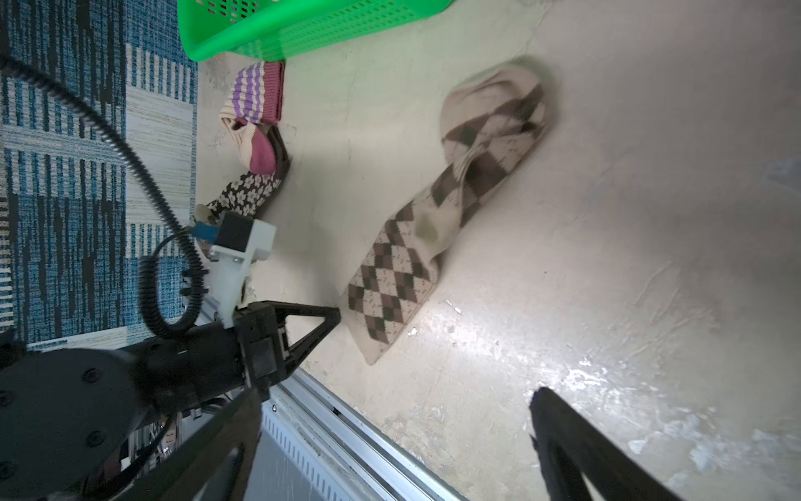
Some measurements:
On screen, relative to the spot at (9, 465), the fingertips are higher.
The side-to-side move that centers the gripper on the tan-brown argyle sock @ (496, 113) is 7 centimetres right.
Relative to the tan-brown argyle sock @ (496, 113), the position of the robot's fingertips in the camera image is lower.
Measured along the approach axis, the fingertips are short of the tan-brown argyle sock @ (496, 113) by 15 centimetres.
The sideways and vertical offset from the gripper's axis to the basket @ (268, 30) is 10 centimetres left and 13 centimetres up.
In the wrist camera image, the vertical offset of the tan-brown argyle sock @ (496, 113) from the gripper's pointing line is 8 centimetres up.
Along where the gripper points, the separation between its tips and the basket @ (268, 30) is 21 centimetres.
